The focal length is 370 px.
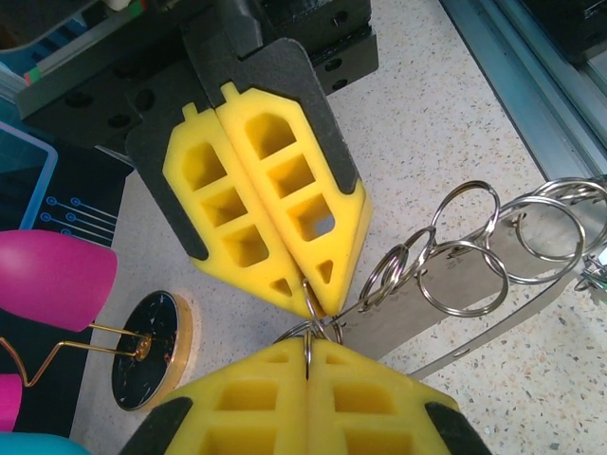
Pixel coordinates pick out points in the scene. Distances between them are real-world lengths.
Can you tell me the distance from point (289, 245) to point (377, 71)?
400mm

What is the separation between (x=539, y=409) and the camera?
22.3 cm

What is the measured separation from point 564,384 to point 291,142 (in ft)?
0.762

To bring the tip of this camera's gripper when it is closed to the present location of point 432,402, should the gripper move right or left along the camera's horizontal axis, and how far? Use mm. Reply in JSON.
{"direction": "right", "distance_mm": 21}

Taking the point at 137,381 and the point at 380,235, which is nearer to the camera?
the point at 380,235

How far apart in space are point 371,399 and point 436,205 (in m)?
0.275

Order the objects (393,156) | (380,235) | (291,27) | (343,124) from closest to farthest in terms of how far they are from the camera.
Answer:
(291,27) < (380,235) < (393,156) < (343,124)

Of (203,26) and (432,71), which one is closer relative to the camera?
(203,26)

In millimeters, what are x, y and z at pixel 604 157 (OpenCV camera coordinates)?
(211, -48, 256)

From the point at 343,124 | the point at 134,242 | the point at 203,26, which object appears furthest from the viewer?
the point at 134,242

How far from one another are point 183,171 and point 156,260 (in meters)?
0.554

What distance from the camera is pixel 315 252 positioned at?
0.314 feet

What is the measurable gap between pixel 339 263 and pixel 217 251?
0.032 m

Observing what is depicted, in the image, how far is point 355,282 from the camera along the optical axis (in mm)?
342

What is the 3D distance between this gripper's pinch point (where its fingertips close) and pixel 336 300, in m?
0.017

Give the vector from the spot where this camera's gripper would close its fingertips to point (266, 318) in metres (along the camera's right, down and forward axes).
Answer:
(-0.040, 0.064, 0.303)

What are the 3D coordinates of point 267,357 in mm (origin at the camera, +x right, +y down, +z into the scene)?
(-8, 28, 80)

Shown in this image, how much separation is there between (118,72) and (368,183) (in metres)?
0.307

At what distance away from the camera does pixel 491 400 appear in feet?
0.787

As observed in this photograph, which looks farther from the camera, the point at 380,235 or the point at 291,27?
the point at 380,235

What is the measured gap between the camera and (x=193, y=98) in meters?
0.092

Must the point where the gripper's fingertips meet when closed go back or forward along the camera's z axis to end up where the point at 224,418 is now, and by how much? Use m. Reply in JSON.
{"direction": "back", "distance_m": 0.034}

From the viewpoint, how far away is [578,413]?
0.693ft

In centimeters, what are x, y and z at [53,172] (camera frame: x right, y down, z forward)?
(-48.6, -10.5, 71.0)

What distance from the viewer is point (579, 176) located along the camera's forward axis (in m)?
0.259

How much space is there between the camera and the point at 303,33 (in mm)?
115

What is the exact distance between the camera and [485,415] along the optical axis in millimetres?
239
